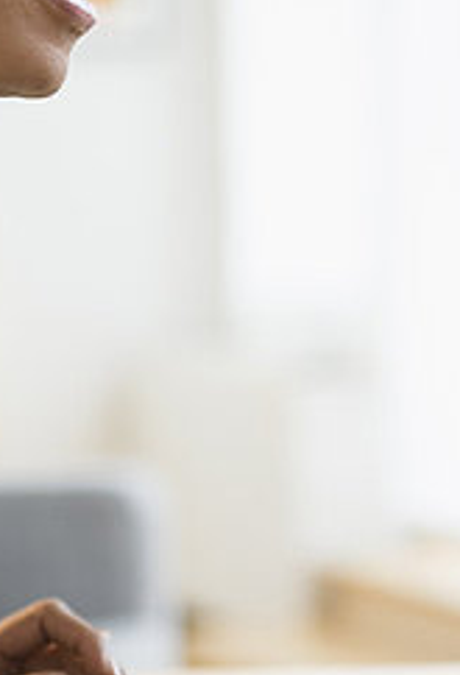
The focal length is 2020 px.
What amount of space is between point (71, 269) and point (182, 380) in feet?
1.73

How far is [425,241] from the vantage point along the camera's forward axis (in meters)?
4.51

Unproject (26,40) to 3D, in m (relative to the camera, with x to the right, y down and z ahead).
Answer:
(-0.11, -0.16, 1.07)

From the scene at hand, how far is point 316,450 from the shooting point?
4766mm

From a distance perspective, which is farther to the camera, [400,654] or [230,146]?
[230,146]

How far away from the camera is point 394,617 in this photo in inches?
172

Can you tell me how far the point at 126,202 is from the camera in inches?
216

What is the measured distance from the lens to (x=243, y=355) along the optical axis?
506 cm

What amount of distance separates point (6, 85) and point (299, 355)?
156 inches

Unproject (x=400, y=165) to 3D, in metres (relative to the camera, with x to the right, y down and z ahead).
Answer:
(0.39, -0.39, 4.59)

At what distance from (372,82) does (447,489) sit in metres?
0.97

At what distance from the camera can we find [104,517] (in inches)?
121

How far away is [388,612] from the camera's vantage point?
4.39m

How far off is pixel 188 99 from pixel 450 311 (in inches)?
54.8

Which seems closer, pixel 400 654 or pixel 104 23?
pixel 400 654

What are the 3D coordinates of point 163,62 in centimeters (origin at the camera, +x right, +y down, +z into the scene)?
(-18, -75, 548)

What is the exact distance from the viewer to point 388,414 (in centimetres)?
470

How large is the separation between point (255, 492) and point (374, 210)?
742 mm

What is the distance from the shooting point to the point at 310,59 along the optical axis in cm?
499

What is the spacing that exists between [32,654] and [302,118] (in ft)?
12.8
